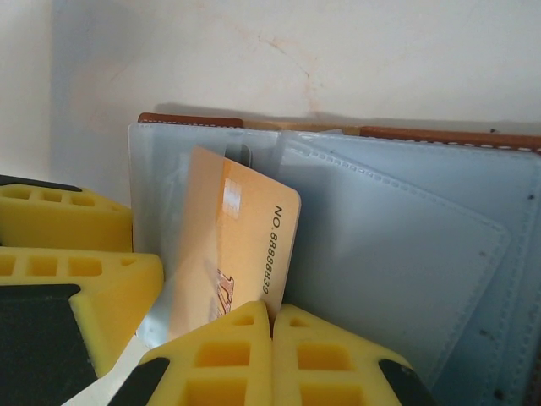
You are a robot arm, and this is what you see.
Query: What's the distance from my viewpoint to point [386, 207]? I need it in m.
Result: 0.077 m
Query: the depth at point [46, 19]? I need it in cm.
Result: 24.0 cm
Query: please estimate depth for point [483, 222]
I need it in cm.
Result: 6.6 cm
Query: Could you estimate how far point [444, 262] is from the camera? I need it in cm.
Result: 7.1 cm
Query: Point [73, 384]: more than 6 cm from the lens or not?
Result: Yes
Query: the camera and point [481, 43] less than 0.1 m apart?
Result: Yes
